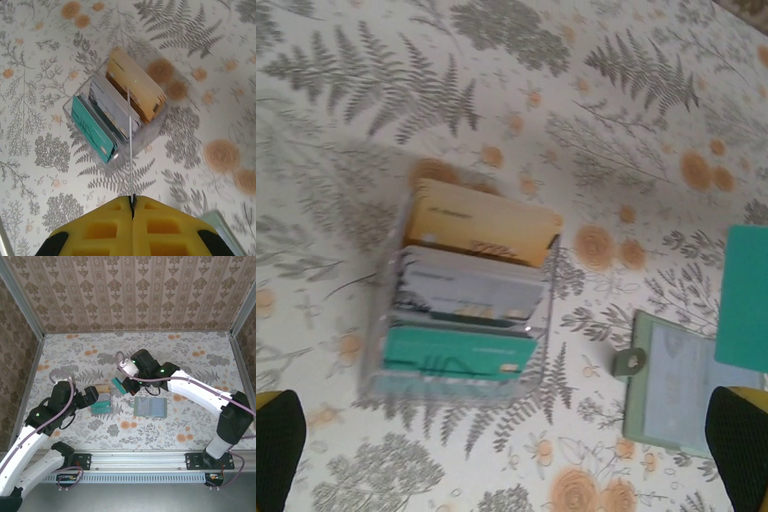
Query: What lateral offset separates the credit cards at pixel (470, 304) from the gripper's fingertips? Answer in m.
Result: 0.018 metres to the left
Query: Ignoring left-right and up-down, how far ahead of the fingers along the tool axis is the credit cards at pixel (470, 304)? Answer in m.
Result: 0.145 metres
